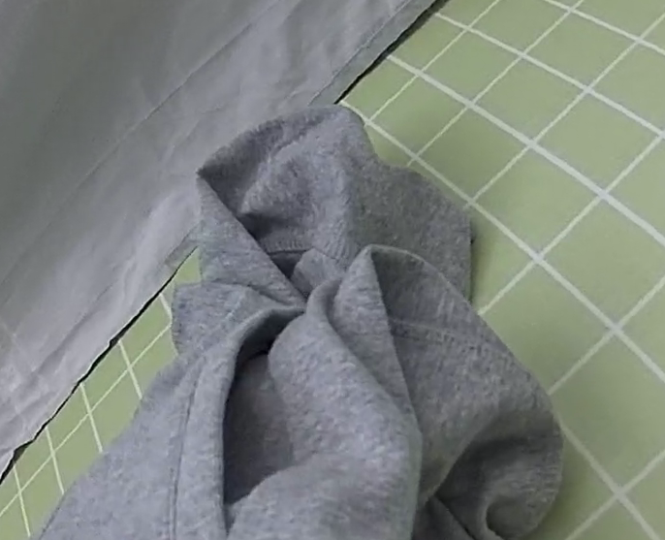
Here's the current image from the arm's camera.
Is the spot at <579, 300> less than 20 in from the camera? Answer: Yes
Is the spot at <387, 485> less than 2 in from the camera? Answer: No
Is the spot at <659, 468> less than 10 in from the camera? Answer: Yes
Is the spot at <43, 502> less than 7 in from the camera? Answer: No
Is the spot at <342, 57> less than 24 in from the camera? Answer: Yes
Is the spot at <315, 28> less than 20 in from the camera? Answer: Yes
